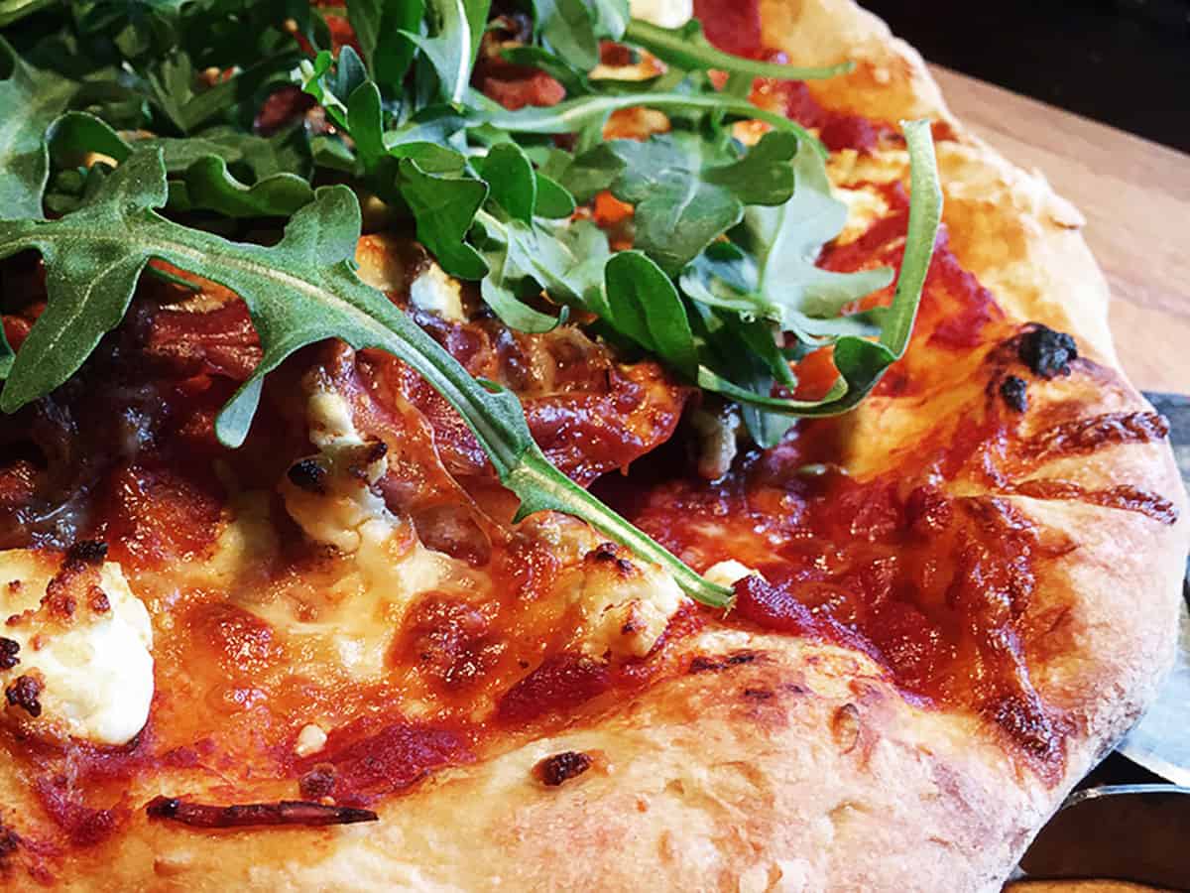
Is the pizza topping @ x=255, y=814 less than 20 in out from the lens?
Yes.
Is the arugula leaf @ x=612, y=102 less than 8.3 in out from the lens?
No.
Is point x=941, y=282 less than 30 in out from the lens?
Yes.
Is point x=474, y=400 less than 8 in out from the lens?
No.
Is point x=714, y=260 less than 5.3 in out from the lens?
No.
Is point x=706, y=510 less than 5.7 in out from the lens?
No.
